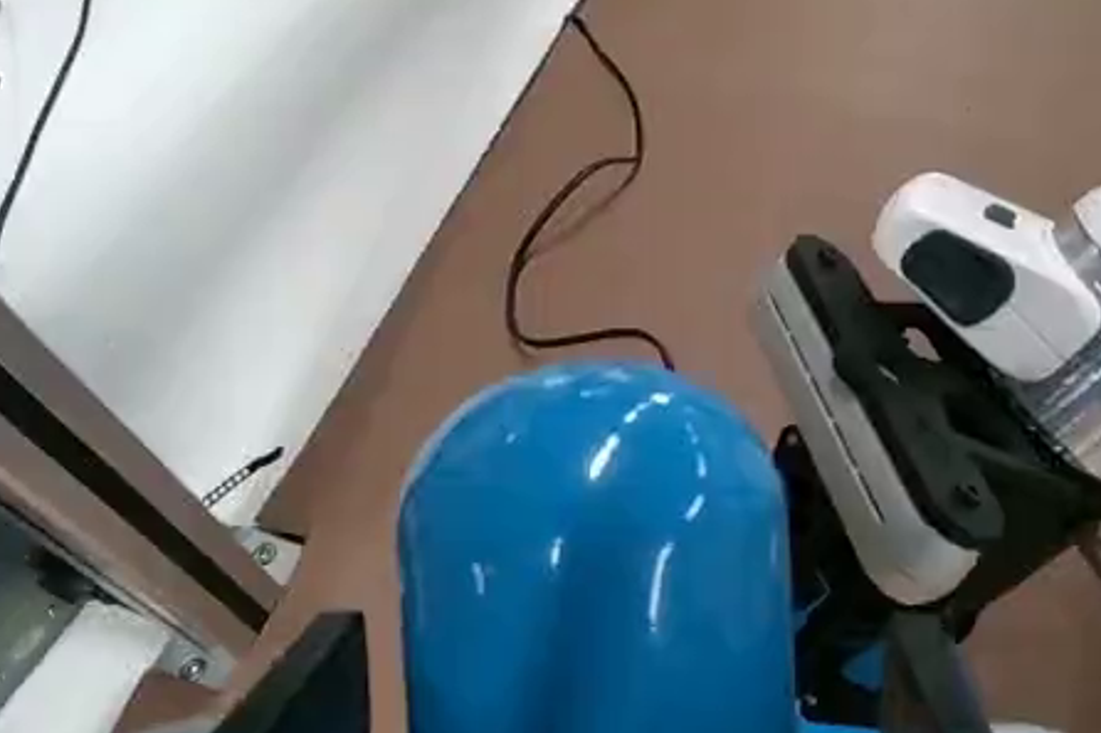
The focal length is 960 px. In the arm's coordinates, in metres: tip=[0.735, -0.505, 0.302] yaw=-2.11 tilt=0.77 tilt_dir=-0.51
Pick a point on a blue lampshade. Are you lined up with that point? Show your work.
Blue lampshade: at (598, 633)
Spot straight below the gripper: (630, 634)
Error right in the picture ≈ 0.000 m
Error up in the picture ≈ -0.013 m
Picture right, in the arm's axes = (cos(yaw), sin(yaw)) = (cos(-2.11), sin(-2.11)) = (-0.513, -0.858)
Picture up, in the arm's axes = (-sin(yaw), cos(yaw)) = (0.858, -0.513)
Move = error right × picture right + error up × picture up = 0.000 × (-0.513, -0.858) + (-0.013) × (0.858, -0.513) = (-0.011, 0.007) m
Target = tip + move = (0.735, -0.505) + (-0.011, 0.007) = (0.724, -0.498) m
Length of the move = √((-0.011)² + 0.007²) = 0.013 m
Lined up (within 0.02 m)? 0.013 < 0.02, so yes
